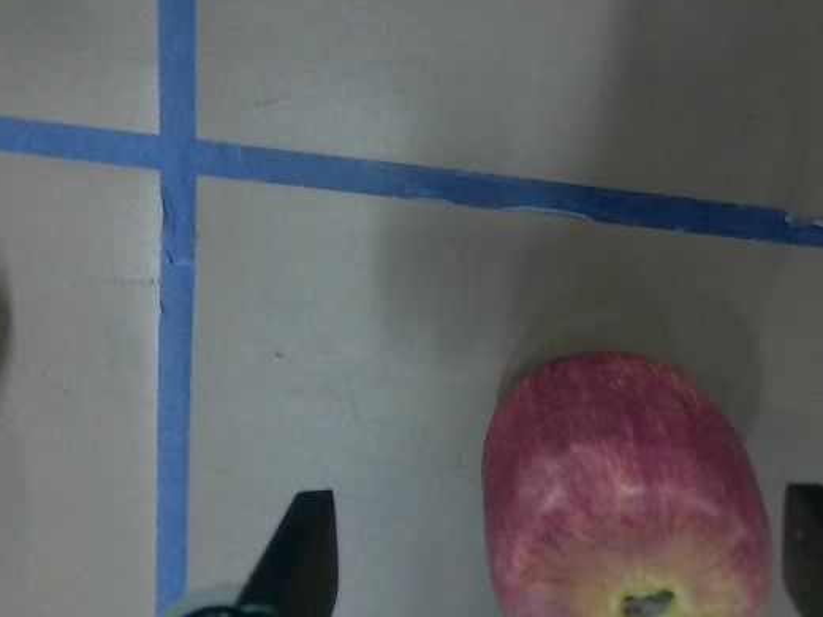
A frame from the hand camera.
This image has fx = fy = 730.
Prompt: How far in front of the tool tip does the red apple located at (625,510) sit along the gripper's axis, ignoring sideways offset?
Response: 0.3 in

